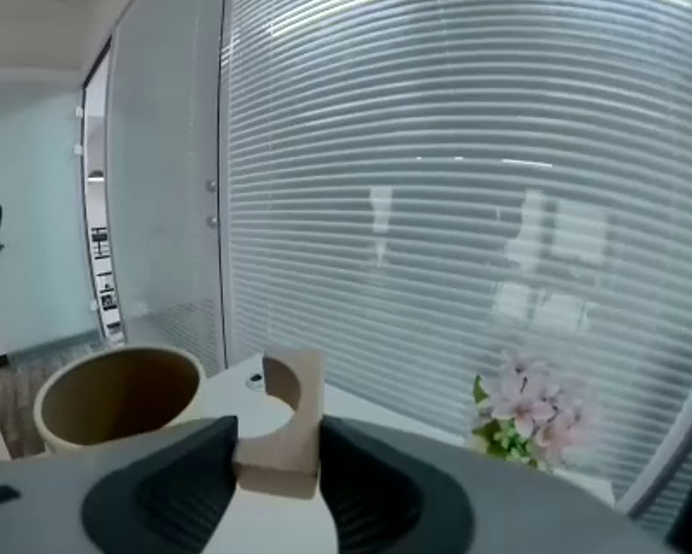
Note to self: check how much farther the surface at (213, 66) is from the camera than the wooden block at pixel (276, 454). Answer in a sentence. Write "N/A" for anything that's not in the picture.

Subtracting the depth of the wooden block at pixel (276, 454) from that of the surface at (213, 66) gives 46.9 centimetres.

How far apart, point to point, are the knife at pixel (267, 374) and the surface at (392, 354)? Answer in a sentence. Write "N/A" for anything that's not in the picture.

N/A

